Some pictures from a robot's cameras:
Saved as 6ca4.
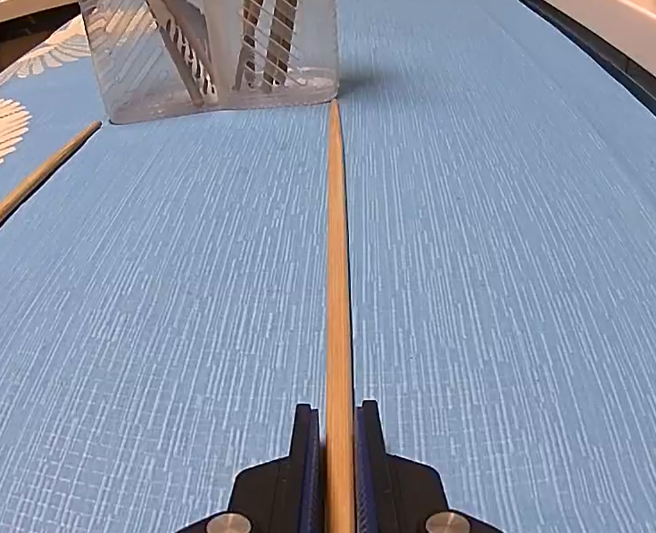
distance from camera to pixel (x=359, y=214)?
Pixel (x=359, y=214) sits about 20.4 cm away.
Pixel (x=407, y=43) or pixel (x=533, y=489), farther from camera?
I'd go with pixel (x=407, y=43).
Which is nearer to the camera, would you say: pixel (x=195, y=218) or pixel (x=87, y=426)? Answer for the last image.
pixel (x=87, y=426)
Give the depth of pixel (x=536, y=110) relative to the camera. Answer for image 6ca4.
Around 27.4 cm.
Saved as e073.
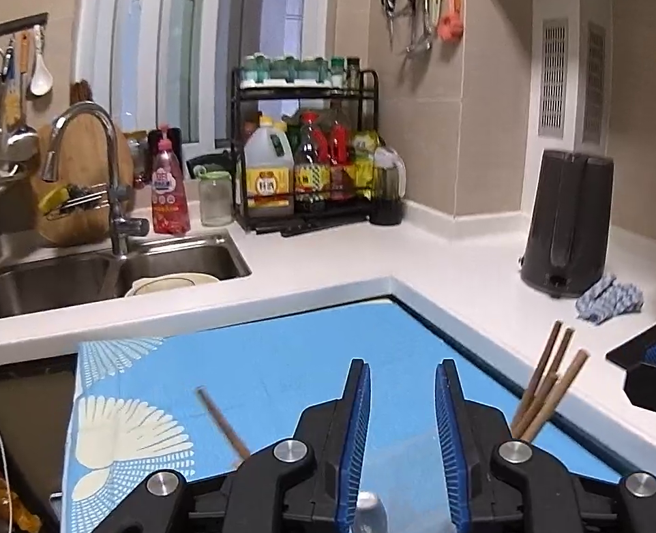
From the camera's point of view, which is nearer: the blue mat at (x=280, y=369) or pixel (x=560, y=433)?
That's pixel (x=560, y=433).
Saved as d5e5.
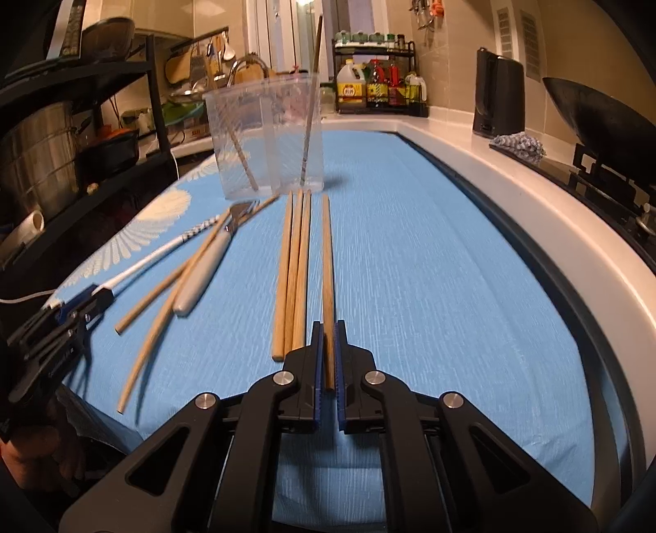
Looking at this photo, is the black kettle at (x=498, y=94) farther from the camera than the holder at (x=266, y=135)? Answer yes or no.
yes
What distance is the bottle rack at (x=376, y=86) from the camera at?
Depth: 90.2 cm.
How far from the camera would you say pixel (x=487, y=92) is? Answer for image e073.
The camera is 82.5 cm from pixel (x=487, y=92).
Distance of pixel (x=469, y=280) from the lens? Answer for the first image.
It's roughly 17.0 cm from the lens.
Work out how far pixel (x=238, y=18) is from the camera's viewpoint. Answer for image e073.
Roughly 109.4 cm from the viewpoint.
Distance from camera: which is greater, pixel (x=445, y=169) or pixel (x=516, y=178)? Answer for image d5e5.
Pixel (x=445, y=169), by depth.
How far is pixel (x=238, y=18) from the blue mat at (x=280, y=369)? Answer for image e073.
Around 105.6 cm, point to point.
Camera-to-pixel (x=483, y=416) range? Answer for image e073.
The depth is 8.9 cm.
